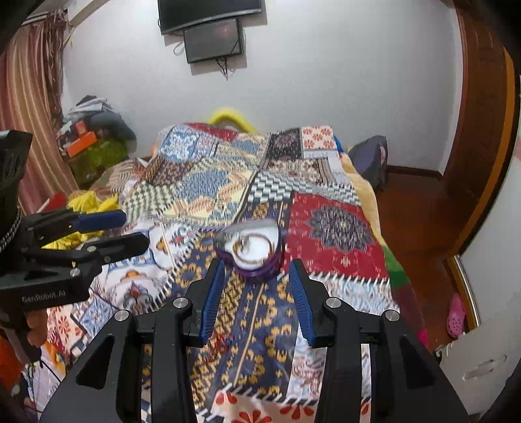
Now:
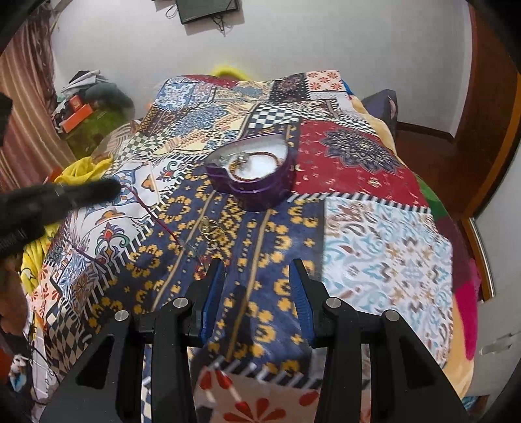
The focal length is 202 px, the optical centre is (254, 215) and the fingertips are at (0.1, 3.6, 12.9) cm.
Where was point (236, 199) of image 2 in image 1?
[237, 273]
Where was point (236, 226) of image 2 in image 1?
[238, 296]
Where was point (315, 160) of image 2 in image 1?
[300, 241]
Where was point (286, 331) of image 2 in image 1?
[272, 368]
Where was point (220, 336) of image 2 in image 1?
[229, 371]
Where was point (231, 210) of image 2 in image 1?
[234, 283]
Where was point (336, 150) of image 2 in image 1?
[319, 231]
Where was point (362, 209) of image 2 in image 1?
[331, 286]
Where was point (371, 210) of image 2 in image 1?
[338, 287]
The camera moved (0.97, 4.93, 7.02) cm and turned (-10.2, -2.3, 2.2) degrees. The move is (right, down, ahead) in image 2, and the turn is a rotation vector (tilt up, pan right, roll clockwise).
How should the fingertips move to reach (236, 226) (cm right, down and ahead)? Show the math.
In image 1: (238, 296)
Lens distortion: too large to triangulate
Depth by eye ~ 18.5 cm
Right of the camera = (x - centre x) * depth / focal length = (236 - 254) * 18.5 / 202 = -1.6 cm
Down from the camera = (y - centre y) * depth / focal length = (226 - 215) * 18.5 / 202 = 1.0 cm
Offset = (right, down, depth) - fingertips = (-1.6, 1.0, 18.5) - (0.1, 3.6, 12.9) = (-1.7, -2.6, 5.6) cm
Between the fingers? no
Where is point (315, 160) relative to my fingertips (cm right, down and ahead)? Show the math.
In image 1: (300, 241)
Lens distortion: too large to triangulate
Depth by eye ~ 22.5 cm
Right of the camera ~ 7.2 cm
Down from the camera ~ -6.5 cm
Offset = (right, down, depth) - fingertips = (7.2, -6.5, 22.5) - (0.1, 3.6, 12.9) = (7.1, -10.1, 9.6) cm
Between the fingers? no
